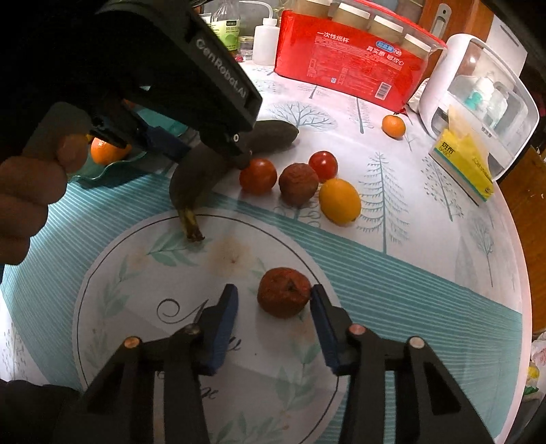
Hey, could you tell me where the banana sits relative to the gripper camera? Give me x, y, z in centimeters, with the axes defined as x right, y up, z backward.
(-5.6, 4.7, -14.3)

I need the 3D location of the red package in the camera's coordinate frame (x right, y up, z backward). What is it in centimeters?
(14.3, 30.4, -27.1)

